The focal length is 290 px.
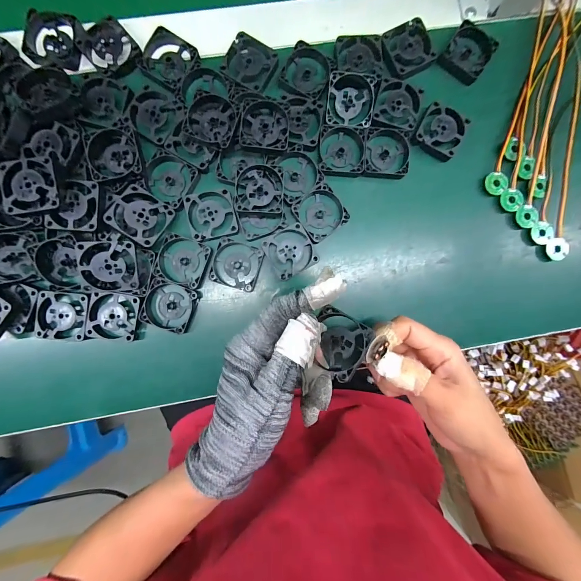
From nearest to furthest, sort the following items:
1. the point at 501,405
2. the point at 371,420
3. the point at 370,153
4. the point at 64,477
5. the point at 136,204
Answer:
1. the point at 136,204
2. the point at 370,153
3. the point at 371,420
4. the point at 501,405
5. the point at 64,477

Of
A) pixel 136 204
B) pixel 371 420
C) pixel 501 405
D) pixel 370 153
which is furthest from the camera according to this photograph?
pixel 501 405

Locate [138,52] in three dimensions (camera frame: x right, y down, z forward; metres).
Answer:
(-0.130, -0.203, 0.244)

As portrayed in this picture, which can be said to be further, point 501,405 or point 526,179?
point 501,405

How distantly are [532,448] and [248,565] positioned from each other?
681mm

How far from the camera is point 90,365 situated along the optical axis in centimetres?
25.3

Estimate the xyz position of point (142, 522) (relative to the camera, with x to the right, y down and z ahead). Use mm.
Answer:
(-105, 165, 204)

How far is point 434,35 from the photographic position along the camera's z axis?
0.839 ft

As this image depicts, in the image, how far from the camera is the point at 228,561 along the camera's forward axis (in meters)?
0.201

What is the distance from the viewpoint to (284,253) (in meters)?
0.250

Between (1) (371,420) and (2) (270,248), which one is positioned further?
(1) (371,420)

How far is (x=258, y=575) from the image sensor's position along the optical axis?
194mm

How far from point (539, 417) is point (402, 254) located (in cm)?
53.2

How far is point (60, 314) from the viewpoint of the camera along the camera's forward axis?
0.239 m

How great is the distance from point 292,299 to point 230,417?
82 millimetres

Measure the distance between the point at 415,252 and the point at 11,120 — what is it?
34.5cm

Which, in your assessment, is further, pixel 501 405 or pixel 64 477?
pixel 64 477

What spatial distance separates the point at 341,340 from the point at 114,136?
0.248 metres

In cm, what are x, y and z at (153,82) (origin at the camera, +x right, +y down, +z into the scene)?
(-11.6, -17.7, 24.4)

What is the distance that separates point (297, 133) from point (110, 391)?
0.919ft

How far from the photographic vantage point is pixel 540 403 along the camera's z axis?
1.731 feet

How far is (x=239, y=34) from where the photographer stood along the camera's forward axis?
246 mm

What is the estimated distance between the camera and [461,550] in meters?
0.212
